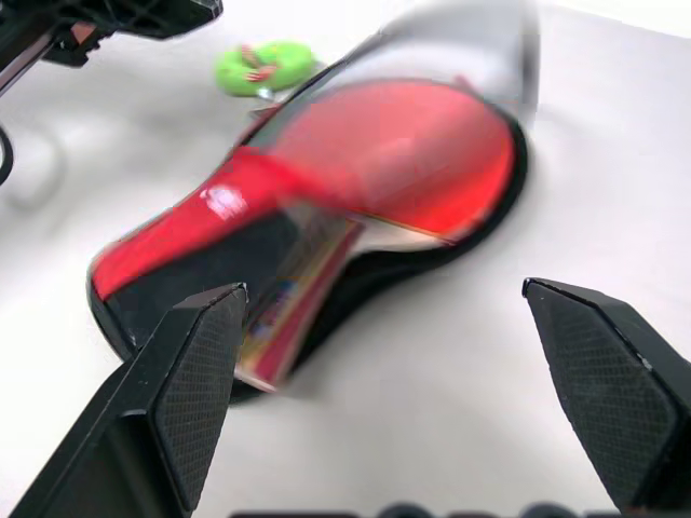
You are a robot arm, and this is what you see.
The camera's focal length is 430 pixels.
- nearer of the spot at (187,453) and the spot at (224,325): the spot at (187,453)
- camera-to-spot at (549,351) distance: 9.4 centimeters
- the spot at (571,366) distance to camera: 8.4 centimeters
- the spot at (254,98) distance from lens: 32.6 centimeters
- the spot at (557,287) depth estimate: 9.2 centimeters
